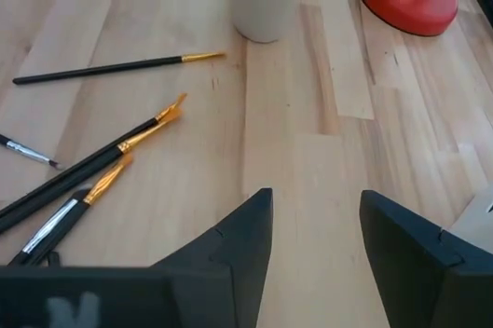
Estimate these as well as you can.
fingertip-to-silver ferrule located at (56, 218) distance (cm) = 19
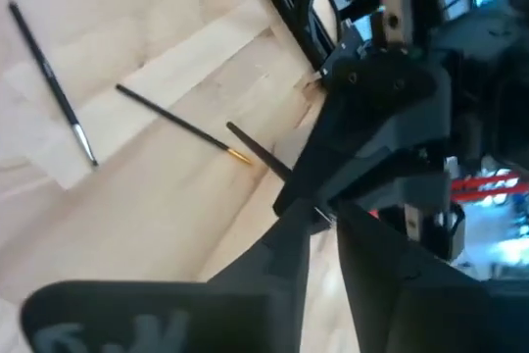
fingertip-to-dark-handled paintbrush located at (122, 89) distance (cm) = 28
